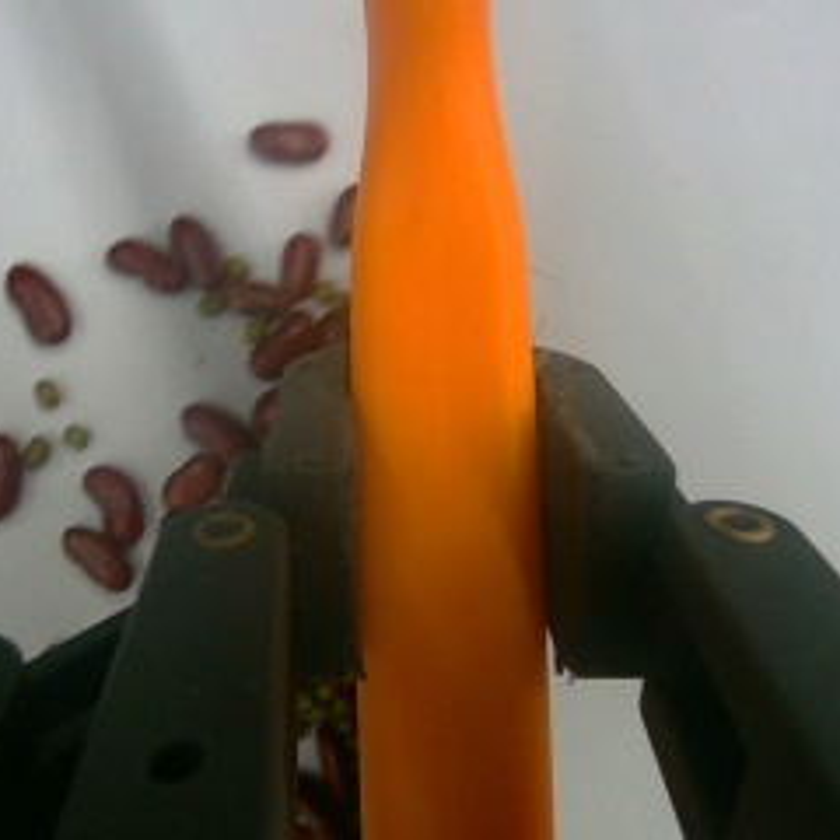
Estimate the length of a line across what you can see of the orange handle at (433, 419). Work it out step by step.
Actual size ≈ 1.8 cm
Edge pixels: (359, 421), (534, 418)
Apparent size = √((534 − 359)² + (421 − 418)²) = 175 px
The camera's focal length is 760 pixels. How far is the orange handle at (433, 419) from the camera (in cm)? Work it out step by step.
Depth = focal length × actual size / apparent size = 760 × 1.8 / 175 = 7.8 cm
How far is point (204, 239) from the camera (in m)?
0.152
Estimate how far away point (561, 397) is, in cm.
8.4
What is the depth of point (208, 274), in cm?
15.1
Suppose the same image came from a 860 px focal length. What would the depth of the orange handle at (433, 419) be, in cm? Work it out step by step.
Depth = focal length × actual size / apparent size = 860 × 1.8 / 175 = 8.8 cm
